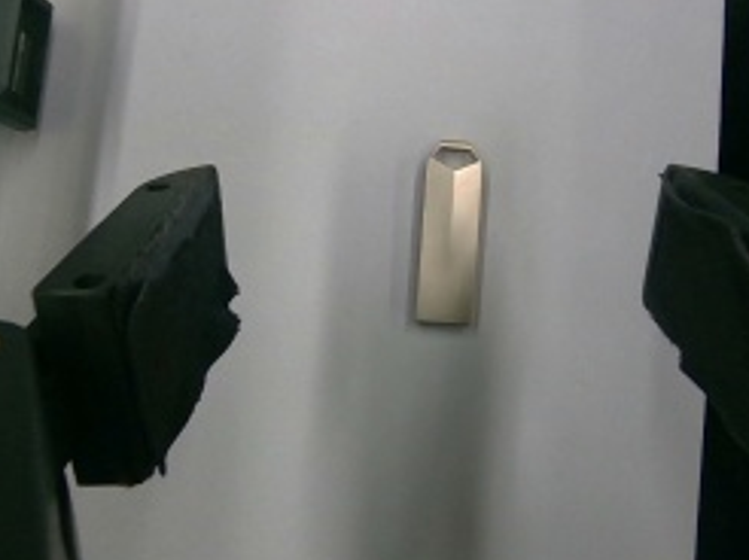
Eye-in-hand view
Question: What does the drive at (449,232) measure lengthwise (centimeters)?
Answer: Looks like 4 cm.

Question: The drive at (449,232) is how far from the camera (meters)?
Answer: It's roughly 0.14 m from the lens.

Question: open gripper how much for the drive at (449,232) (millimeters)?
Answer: About 12 mm across.

